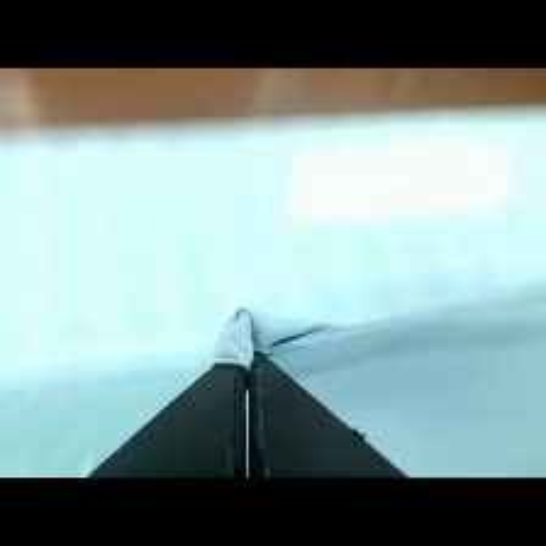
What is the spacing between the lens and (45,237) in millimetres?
674

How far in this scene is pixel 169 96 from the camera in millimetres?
761

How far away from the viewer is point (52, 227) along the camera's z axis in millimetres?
680

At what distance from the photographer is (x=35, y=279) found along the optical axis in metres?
0.649

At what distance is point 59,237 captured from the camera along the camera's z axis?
676mm

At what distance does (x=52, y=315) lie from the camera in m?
0.633

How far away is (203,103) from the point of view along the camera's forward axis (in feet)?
2.517

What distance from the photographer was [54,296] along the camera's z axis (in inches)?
25.30

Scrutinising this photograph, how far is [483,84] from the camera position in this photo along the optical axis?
0.810 m
